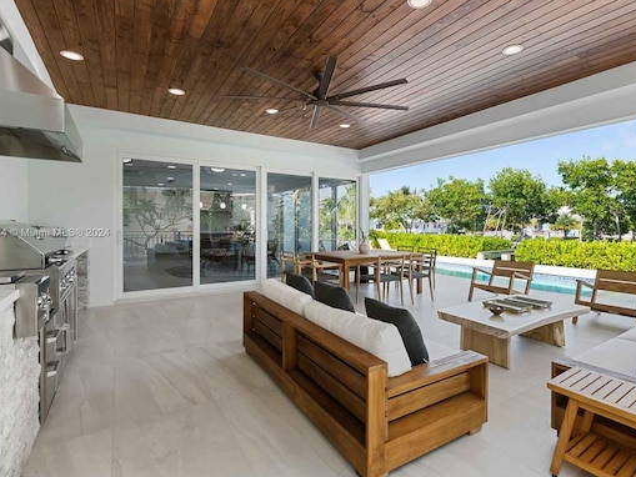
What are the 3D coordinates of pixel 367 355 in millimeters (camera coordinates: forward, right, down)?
(1748, 263, 595)

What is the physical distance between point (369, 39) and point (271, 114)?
2595mm

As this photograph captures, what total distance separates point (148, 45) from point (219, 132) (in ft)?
9.84

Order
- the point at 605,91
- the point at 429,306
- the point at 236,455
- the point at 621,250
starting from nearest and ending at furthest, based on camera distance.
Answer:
the point at 236,455
the point at 605,91
the point at 429,306
the point at 621,250

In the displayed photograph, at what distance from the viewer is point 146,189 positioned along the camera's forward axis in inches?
238

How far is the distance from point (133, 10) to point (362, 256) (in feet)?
13.5

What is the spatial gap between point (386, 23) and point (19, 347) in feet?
10.9

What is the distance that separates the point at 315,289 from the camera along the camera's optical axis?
2.78 metres

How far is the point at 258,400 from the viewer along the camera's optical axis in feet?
8.30

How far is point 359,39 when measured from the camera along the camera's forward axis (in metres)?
3.10

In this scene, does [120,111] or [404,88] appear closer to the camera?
[404,88]

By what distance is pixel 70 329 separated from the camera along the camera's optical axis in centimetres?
334

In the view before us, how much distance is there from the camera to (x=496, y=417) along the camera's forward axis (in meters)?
2.15

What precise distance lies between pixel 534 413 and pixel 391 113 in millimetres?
4402

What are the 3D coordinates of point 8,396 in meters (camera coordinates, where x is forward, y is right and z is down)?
(1.75, -1.42, 0.73)

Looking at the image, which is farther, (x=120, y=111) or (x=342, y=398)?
(x=120, y=111)

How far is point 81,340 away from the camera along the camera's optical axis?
13.1 feet

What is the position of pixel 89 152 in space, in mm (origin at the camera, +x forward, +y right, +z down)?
(5533, -3414, -1301)

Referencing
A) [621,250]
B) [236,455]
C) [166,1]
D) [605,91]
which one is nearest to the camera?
[236,455]

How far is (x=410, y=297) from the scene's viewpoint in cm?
567

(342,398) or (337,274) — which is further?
(337,274)

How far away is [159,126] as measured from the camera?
230 inches

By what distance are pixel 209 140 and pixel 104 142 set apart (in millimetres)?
1562
